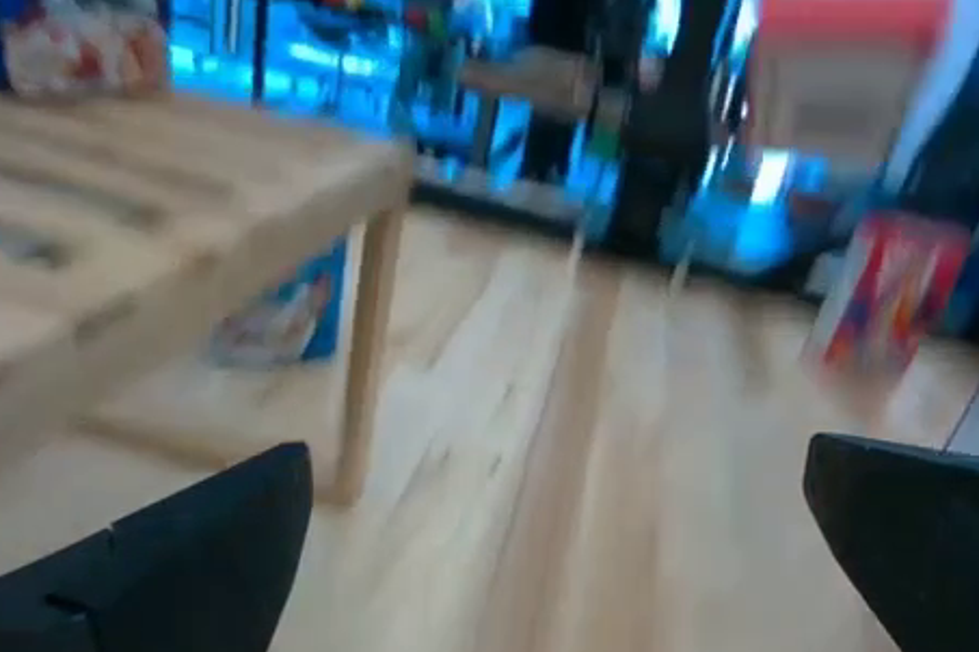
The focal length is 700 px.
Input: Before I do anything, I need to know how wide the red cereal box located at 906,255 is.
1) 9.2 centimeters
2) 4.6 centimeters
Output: 1
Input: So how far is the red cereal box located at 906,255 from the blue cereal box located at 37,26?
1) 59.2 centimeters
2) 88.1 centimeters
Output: 1
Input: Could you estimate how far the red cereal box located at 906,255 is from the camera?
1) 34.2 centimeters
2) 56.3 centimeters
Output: 2
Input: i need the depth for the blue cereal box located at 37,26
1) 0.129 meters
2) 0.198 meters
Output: 2
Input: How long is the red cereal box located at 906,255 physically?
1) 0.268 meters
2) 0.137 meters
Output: 2
